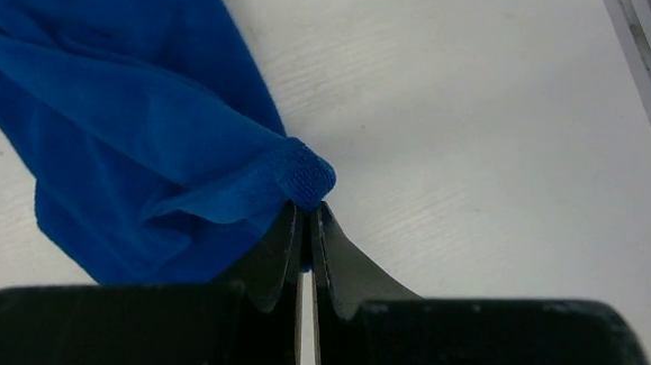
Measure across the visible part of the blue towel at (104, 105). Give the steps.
True size ~ 16.7 cm
Edges: (22, 160), (233, 22)
Apparent size = sqrt((233 - 22)**2 + (160 - 22)**2) = 252 px
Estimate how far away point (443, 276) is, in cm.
30.8
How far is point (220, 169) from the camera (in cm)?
19.1
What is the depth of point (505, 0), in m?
0.291
